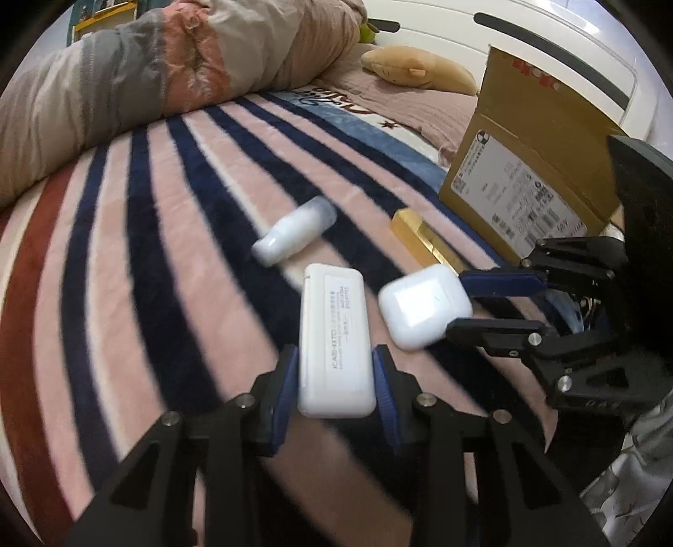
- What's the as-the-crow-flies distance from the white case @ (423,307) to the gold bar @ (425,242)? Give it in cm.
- Best guess: 6.3 centimeters.
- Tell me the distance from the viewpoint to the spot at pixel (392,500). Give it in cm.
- The depth is 8.7 centimeters.
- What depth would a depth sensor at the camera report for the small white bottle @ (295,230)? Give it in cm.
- I'd estimate 15.7 centimeters.
